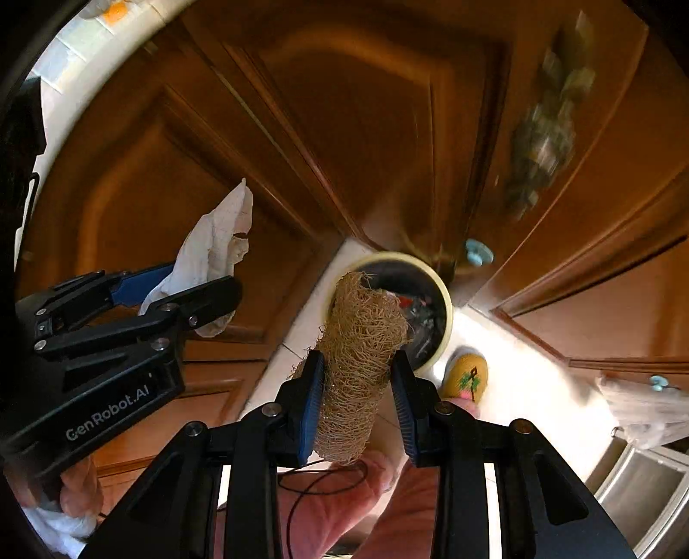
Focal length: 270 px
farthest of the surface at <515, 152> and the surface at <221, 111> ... surface at <221, 111>
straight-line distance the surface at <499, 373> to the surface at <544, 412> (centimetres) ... 19.4
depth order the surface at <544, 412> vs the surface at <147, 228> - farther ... surface at <544, 412>
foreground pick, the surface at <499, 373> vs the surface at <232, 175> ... surface at <232, 175>
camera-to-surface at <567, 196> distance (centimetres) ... 16.1
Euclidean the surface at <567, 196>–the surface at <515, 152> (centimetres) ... 6.1
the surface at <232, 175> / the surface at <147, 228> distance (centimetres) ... 15.9
